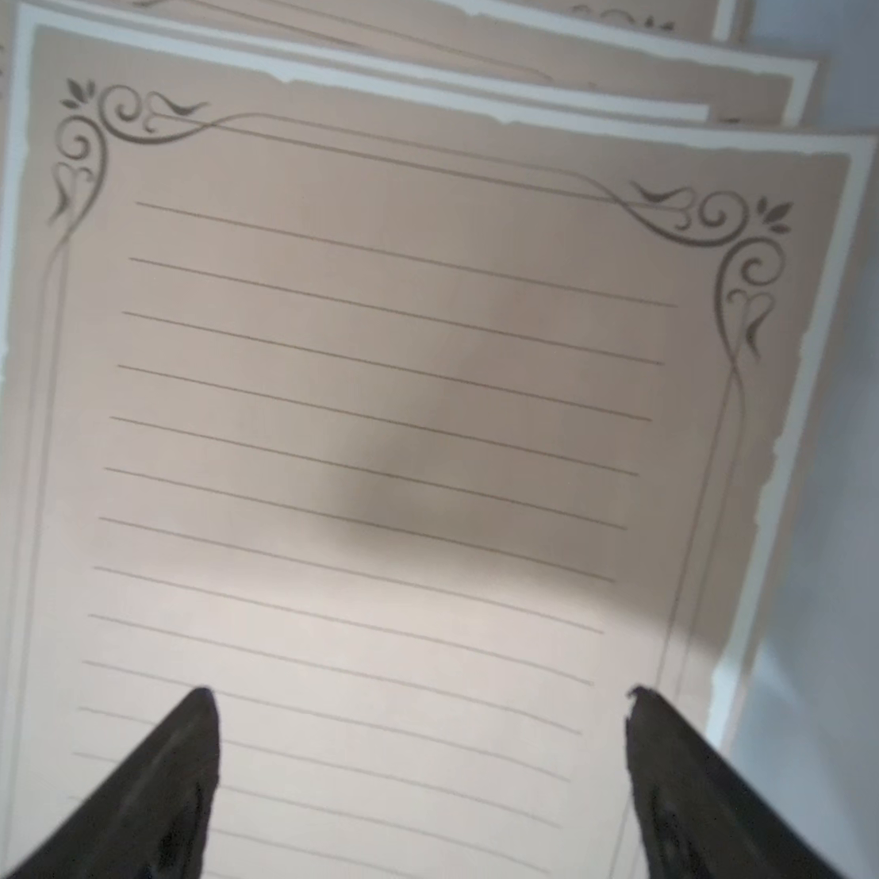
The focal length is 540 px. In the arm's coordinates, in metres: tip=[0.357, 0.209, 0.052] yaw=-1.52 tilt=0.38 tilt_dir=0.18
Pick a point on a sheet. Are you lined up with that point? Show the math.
Sheet: at (397, 404)
Spot straight below the gripper: (431, 613)
Offset right in the picture: about -0.009 m
Offset up in the picture: about 0.048 m
Picture right, in the arm's axes = (cos(yaw), sin(yaw)) = (cos(-1.52), sin(-1.52)) = (0.051, -0.999)
Picture up, in the arm's axes = (-sin(yaw), cos(yaw)) = (0.999, 0.051)
Move = offset right * picture right + offset up * picture up = -0.009 * (0.051, -0.999) + 0.048 * (0.999, 0.051) = (0.047, 0.011) m
New position = tip + move = (0.357, 0.209) + (0.047, 0.011) = (0.404, 0.220) m
Distance to move = sqrt(0.047^2 + 0.011^2) = 0.048 m
Lined up (within 0.02 m)? 0.048 >= 0.02, so no
